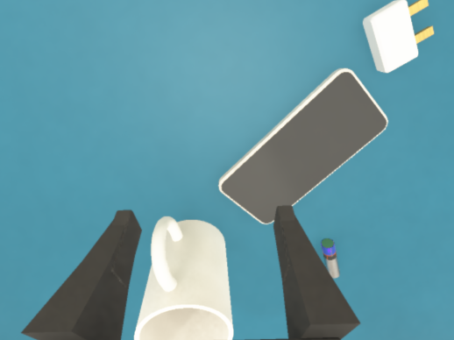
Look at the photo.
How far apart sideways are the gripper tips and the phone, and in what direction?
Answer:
The TCP must translate sideways to align with the phone, by 0.082 m to the right.
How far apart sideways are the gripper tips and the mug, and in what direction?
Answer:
The TCP must translate sideways to align with the mug, by 0.019 m to the left.
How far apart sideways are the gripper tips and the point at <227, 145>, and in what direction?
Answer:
The TCP must translate sideways to align with the point at <227, 145>, by 0.012 m to the right.
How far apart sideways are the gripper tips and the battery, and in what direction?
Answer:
The TCP must translate sideways to align with the battery, by 0.124 m to the right.
